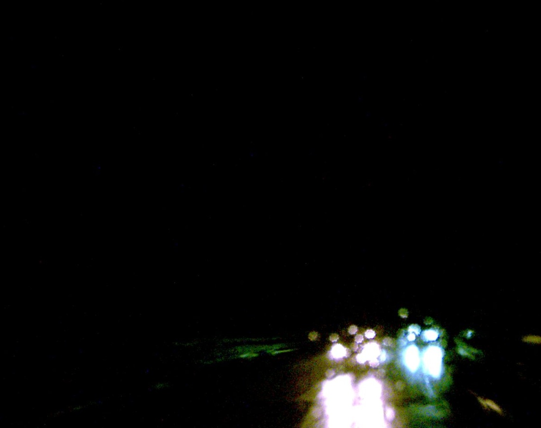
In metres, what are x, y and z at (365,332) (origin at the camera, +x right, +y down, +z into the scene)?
(3.47, 4.28, 15.71)

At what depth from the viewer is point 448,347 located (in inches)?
921

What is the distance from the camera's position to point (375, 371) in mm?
15098

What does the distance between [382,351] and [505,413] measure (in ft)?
29.3

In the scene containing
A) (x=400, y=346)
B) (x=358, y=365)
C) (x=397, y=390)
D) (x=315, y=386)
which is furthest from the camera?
(x=400, y=346)

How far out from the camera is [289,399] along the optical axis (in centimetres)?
953

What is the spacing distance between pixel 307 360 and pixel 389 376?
8.03m

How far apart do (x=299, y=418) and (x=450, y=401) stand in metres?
3.53

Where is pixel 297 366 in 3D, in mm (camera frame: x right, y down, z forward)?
(1041, 6214, 17687)

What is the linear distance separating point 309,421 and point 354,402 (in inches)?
95.0

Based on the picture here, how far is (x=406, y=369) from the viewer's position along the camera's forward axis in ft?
47.7

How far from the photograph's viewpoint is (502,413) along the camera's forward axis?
269 inches

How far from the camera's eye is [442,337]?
31.9 meters

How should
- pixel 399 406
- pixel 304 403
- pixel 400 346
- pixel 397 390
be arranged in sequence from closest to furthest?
pixel 399 406
pixel 304 403
pixel 397 390
pixel 400 346

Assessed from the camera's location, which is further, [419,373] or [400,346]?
[400,346]

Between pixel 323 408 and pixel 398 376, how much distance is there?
17.2ft

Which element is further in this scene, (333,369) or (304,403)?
(333,369)

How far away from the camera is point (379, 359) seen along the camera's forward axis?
1533 cm

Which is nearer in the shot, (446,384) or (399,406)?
(399,406)

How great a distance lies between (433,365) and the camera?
15.3 meters

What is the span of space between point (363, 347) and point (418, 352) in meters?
7.22

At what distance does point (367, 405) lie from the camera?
28.5 feet

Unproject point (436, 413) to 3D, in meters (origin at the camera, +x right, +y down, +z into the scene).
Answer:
(3.13, 3.67, 7.50)
